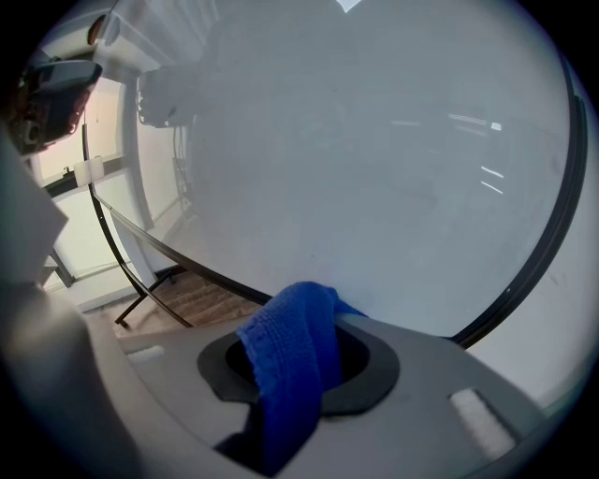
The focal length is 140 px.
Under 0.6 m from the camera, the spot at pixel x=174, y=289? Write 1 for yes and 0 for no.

0

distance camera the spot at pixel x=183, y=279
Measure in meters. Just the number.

0.935

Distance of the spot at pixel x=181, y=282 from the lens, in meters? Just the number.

0.908

